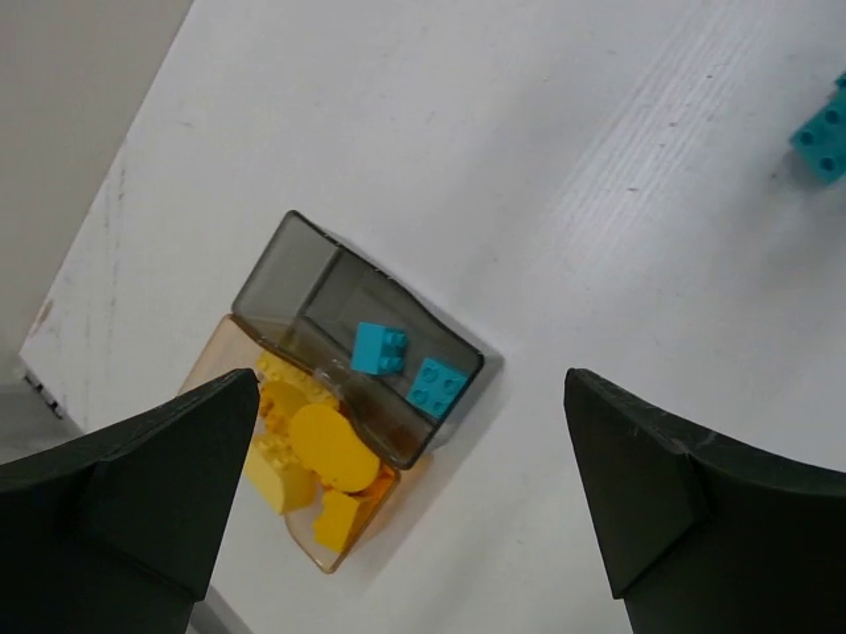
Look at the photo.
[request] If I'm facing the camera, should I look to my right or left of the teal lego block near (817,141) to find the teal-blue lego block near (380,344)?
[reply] Right.
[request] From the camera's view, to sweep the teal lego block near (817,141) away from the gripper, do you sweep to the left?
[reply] No.
